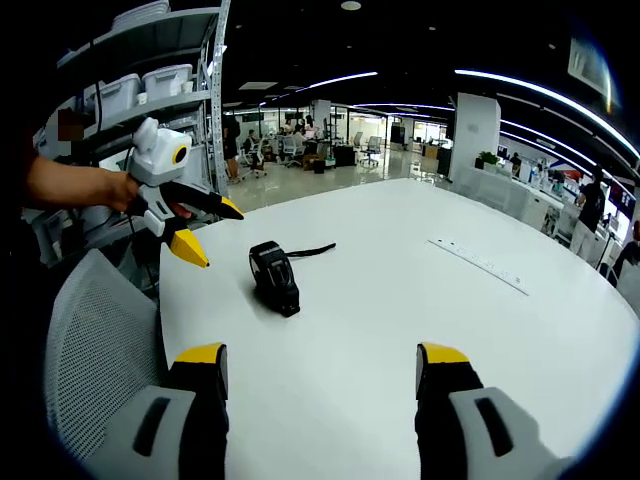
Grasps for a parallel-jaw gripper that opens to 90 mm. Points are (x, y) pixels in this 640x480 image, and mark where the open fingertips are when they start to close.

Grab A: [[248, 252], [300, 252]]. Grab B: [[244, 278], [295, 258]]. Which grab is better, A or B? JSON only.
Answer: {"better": "B", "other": "slips"}

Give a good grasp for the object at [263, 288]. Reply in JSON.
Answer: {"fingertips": [[250, 285], [292, 255]]}

